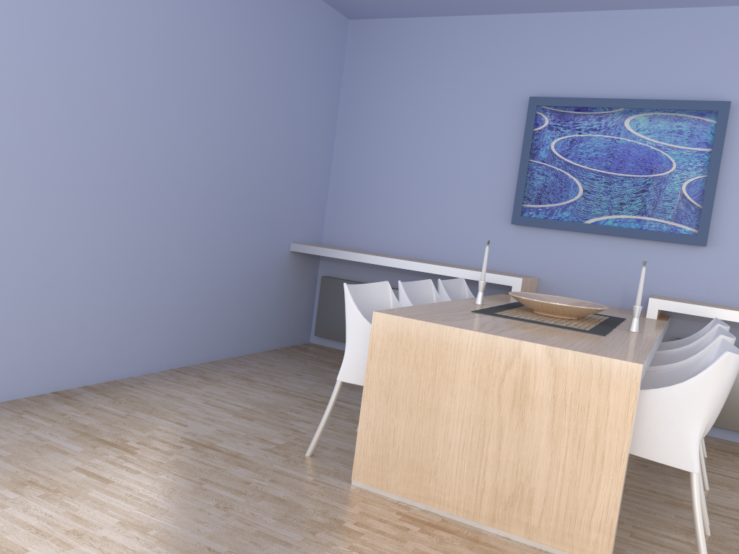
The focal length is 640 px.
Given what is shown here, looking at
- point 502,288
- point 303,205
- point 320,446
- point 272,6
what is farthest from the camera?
point 303,205

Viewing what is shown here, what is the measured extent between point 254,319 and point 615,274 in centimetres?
256

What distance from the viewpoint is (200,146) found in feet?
13.0

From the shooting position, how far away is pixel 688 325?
163 inches

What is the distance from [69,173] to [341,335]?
2.60m

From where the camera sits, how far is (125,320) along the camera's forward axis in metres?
3.64

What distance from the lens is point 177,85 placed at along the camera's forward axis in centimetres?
372

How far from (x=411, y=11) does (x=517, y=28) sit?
819 mm

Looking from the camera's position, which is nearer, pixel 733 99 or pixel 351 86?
pixel 733 99

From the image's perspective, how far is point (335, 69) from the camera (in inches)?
204

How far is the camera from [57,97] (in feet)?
10.0

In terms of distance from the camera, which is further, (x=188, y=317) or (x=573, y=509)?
(x=188, y=317)

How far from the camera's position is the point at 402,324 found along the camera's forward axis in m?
2.49

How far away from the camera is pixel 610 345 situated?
2.45 m

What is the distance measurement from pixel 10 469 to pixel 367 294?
1.63m

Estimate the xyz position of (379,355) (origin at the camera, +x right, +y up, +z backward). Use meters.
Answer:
(0.04, -0.31, -2.54)

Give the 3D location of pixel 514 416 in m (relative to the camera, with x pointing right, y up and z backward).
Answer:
(0.52, -0.50, -2.29)

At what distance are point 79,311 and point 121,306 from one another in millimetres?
277

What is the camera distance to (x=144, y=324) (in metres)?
3.77

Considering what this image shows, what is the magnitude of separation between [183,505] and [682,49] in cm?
398

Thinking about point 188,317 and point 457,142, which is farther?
point 457,142

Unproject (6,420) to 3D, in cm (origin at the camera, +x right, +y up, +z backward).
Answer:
(-160, -63, -281)

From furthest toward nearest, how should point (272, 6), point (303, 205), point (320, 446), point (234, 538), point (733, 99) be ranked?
point (303, 205) > point (272, 6) > point (733, 99) > point (320, 446) > point (234, 538)
